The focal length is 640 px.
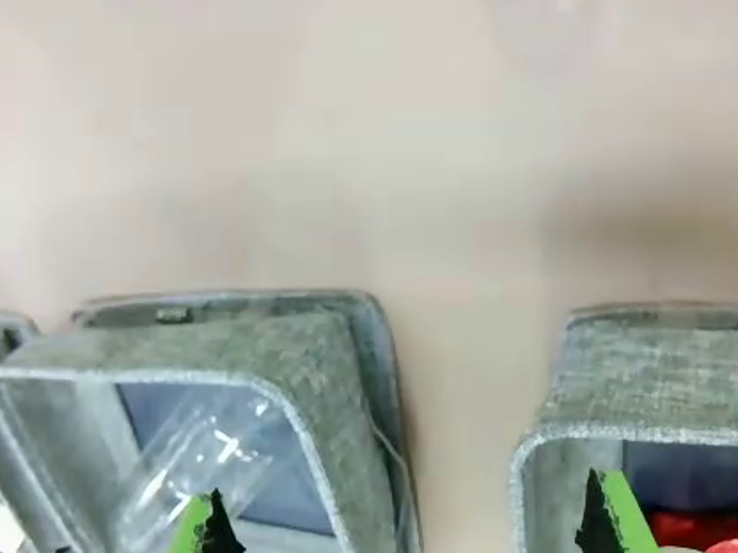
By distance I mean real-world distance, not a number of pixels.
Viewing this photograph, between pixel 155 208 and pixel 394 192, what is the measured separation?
17.0cm

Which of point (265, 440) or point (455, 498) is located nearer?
point (455, 498)

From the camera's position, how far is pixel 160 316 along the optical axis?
0.40m

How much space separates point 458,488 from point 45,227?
14.21 inches

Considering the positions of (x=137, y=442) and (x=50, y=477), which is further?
(x=137, y=442)

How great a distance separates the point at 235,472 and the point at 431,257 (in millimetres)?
236

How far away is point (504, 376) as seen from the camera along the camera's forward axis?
0.32 metres

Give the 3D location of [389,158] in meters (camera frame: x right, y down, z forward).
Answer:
(0.009, -0.056, 0.306)

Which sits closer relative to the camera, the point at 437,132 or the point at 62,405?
the point at 437,132

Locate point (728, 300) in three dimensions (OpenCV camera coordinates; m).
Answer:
(0.157, 0.007, 0.254)

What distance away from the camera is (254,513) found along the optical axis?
0.46 m

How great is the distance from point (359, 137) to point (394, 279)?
7.4 cm

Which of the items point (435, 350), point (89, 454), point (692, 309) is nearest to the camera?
point (692, 309)

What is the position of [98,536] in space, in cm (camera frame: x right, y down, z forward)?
(-22.4, 20.7, 46.8)

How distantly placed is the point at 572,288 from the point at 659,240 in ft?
0.15

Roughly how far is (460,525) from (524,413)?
0.327 ft

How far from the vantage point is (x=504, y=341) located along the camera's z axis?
31.4 centimetres

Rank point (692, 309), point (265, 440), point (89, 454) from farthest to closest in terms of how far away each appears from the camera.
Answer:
point (89, 454) → point (265, 440) → point (692, 309)

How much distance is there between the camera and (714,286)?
0.26 meters

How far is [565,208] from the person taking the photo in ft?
0.91

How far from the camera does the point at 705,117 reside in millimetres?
234

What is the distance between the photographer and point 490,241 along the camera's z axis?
299 mm

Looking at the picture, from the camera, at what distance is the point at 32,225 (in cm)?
47.0
